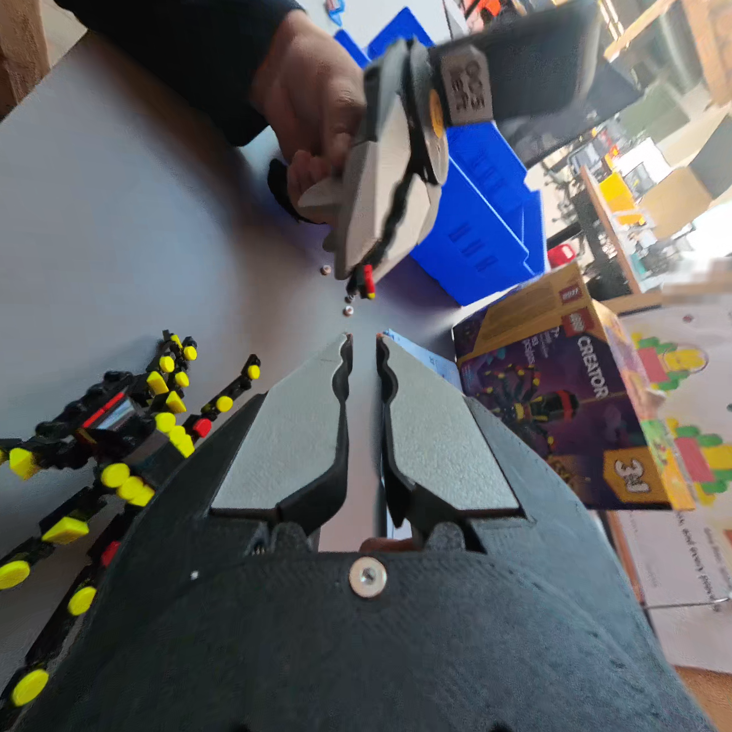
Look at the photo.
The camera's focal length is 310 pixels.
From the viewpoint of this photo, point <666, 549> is 9.7in away.
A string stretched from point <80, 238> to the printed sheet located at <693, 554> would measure 18.6in.
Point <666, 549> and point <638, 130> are 254.9in apart.
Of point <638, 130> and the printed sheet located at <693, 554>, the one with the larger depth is point <638, 130>.
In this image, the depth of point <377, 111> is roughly 5.7in.
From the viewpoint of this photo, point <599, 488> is 8.5in away.
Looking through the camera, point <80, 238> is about 6.8in away.
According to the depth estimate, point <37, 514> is 5.1in from the camera.
